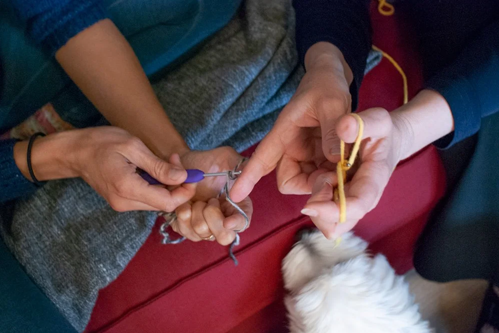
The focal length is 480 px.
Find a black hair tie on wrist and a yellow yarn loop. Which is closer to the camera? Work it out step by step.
Black hair tie on wrist: at (28, 157), depth: about 52.6 cm
Yellow yarn loop: at (346, 166), depth: about 40.4 cm
Compare the depths: 40.4 < 52.6
Closer: yellow yarn loop
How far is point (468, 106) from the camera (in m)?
0.540
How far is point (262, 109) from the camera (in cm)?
61.3
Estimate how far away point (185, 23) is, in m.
0.633
